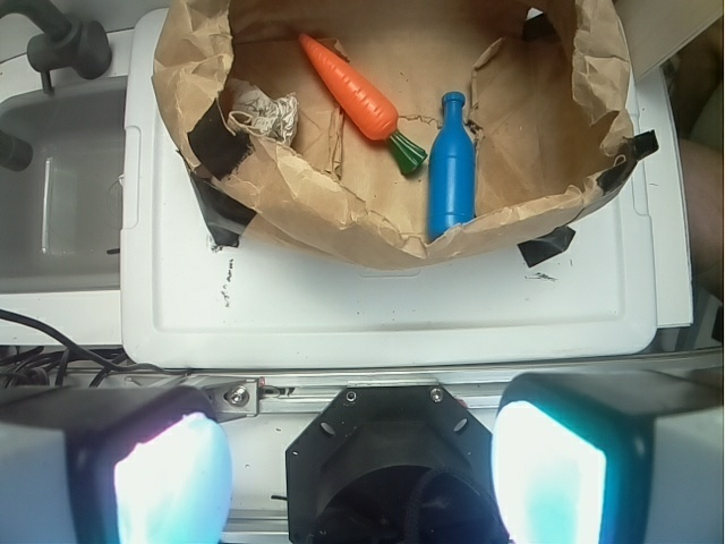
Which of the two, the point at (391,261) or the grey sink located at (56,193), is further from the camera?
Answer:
grey sink located at (56,193)
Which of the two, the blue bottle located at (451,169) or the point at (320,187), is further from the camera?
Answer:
blue bottle located at (451,169)
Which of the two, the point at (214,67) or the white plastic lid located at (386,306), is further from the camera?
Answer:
white plastic lid located at (386,306)
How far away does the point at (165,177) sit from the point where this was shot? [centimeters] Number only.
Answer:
28.6
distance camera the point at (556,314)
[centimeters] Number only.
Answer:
27.3
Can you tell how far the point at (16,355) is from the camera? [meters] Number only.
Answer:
0.294
